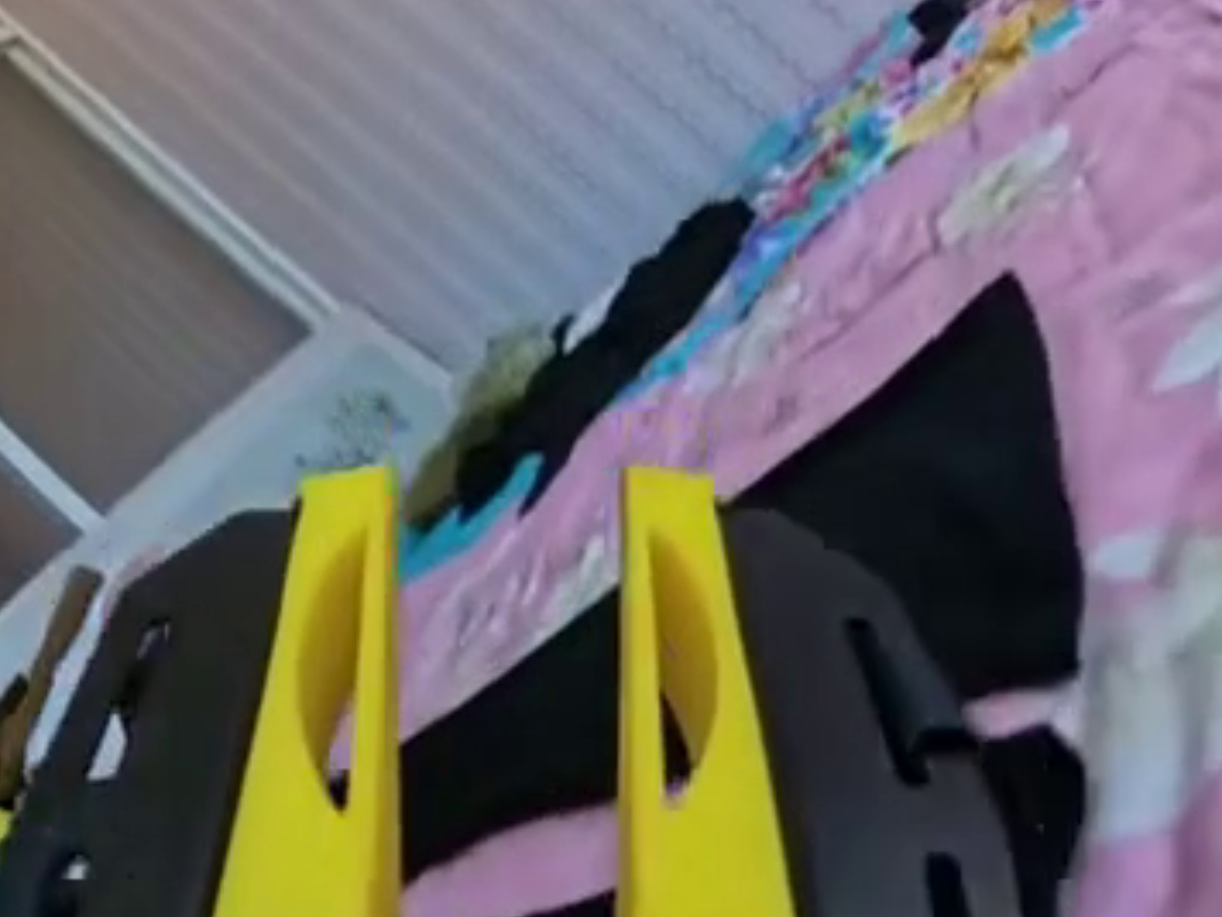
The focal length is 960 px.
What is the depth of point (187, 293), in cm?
218.9
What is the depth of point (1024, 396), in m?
0.295
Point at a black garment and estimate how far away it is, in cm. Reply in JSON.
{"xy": [684, 273], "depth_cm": 107.8}
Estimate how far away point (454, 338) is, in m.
2.254
